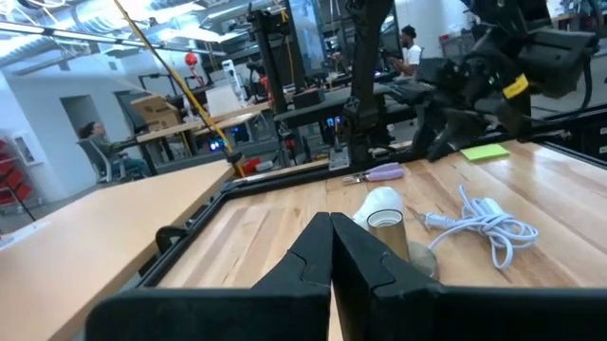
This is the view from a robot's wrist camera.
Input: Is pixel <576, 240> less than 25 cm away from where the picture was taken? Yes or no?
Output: no
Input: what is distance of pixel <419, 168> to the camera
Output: ~67.3 cm
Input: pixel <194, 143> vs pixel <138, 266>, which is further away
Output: pixel <194, 143>
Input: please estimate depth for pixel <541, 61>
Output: ~37.6 cm
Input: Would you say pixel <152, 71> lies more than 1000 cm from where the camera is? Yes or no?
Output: no
